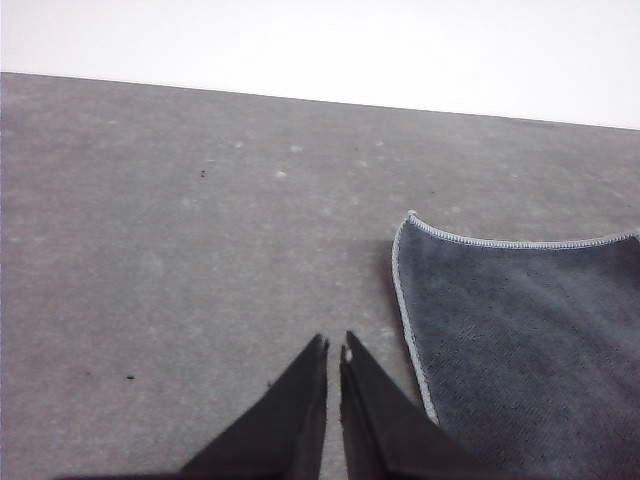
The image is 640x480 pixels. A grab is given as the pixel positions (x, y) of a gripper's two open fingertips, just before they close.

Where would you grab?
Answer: [[382, 237], [422, 252]]

